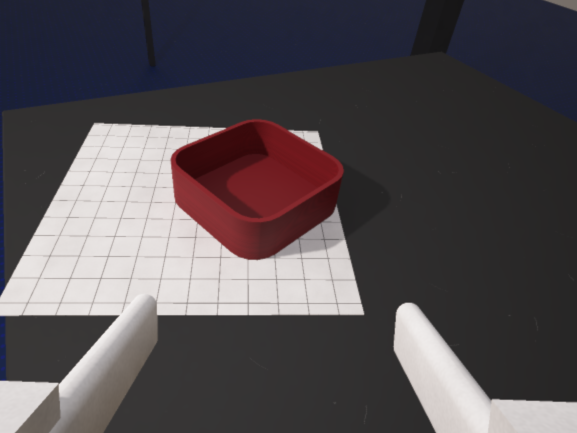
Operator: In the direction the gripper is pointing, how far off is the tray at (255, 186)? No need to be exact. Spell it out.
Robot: Thirty centimetres.
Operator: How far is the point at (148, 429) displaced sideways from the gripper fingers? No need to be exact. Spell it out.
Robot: Left by eight centimetres.
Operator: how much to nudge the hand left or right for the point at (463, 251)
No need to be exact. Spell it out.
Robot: Right by seventeen centimetres.
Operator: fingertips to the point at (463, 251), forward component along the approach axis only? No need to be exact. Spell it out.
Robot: Twenty-five centimetres.
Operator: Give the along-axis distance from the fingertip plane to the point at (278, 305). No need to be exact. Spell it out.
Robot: Eighteen centimetres.
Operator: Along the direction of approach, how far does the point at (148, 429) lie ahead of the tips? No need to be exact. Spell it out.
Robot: Ten centimetres.
